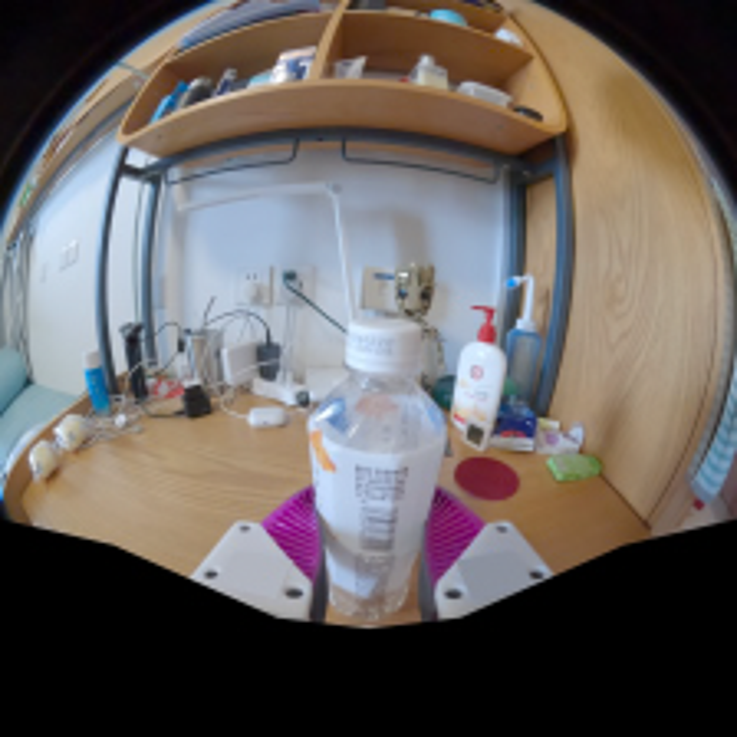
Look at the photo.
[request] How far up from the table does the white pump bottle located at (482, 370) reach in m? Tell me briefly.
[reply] It stands 0.137 m high.
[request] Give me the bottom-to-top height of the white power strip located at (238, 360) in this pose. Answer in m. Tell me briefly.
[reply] It's 0.089 m tall.
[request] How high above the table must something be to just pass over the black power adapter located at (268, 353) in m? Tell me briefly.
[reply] It reaches 0.088 m.
